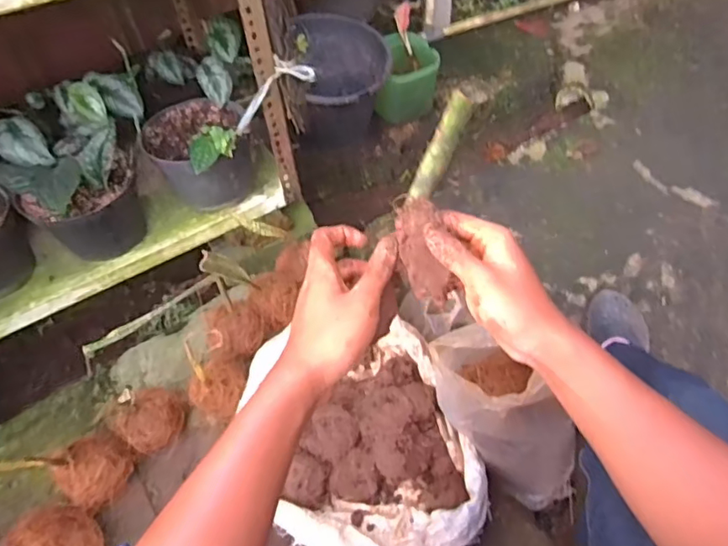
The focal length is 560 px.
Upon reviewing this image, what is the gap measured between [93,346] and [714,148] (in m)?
1.570

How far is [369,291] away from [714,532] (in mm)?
301

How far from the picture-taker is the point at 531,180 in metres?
1.231

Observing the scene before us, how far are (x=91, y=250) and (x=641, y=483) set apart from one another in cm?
86.4

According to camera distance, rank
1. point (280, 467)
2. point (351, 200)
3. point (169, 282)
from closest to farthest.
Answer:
1. point (280, 467)
2. point (169, 282)
3. point (351, 200)

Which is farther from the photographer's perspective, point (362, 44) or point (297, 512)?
point (362, 44)

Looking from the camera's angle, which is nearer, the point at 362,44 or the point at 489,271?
the point at 489,271

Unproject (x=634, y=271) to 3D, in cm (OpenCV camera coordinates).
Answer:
(54.7, -0.3, 109.1)

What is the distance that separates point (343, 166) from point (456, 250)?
0.996 m

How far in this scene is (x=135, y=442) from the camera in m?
0.869

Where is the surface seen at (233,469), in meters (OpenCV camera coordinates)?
(-0.083, 0.126, 0.363)

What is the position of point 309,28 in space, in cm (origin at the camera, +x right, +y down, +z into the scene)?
(-12.5, -56.9, 130.2)

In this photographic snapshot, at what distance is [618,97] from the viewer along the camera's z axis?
149.4cm

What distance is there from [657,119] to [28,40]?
1.561 meters

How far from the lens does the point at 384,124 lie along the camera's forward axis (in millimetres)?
1393

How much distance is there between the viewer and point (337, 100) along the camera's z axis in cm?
114.2

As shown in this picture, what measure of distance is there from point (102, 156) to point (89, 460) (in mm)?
450

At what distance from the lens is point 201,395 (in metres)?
0.883

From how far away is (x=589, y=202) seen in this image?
1.191 meters

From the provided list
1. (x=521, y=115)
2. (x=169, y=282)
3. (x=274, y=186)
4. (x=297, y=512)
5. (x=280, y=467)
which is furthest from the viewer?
(x=521, y=115)

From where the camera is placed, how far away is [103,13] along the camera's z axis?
1.110 m

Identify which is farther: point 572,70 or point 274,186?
point 572,70

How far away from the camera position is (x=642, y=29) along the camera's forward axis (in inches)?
63.88
